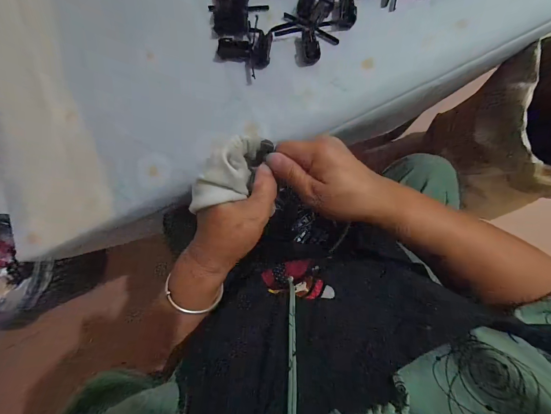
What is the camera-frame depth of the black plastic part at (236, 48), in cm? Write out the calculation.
Opposite edges: (216, 50), (251, 49)
Real size parallel to the image plane ≈ 4.6 cm
Size in the image = √((251 - 216)² + (50 - 49)²) = 35 px
Focal length ≈ 250 px
Distance = focal length × real size / size in the image = 250 × 4.6 / 35 = 32.9 cm
